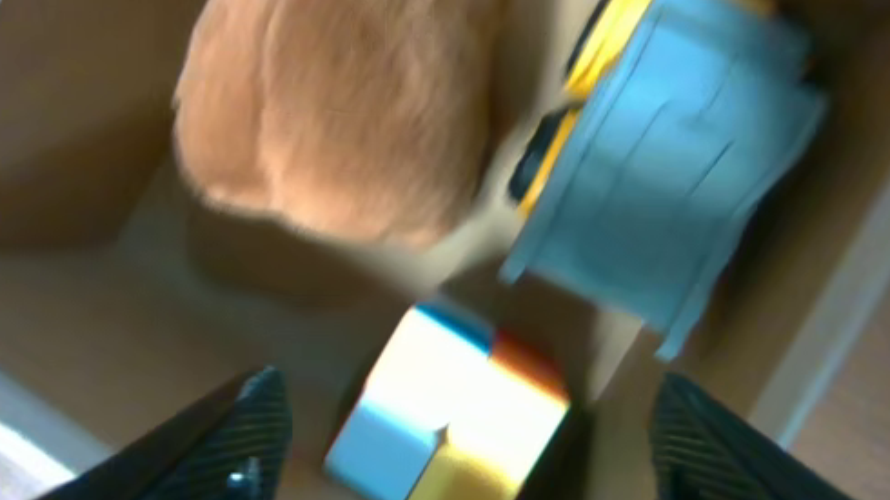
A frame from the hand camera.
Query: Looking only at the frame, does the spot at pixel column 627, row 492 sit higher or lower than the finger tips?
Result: Lower
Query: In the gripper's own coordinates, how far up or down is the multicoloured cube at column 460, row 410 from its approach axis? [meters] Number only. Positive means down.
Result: 0.037
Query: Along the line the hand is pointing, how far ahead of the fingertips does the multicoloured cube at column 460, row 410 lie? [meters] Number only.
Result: 0.040
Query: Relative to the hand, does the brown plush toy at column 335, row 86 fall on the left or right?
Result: left
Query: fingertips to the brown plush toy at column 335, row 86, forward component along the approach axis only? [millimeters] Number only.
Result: 53
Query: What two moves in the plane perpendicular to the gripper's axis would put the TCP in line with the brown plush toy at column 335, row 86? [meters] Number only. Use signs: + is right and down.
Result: (-0.027, -0.041)
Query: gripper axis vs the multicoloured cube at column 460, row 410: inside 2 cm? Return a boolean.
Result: False
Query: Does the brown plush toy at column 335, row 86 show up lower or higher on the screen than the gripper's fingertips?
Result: Higher
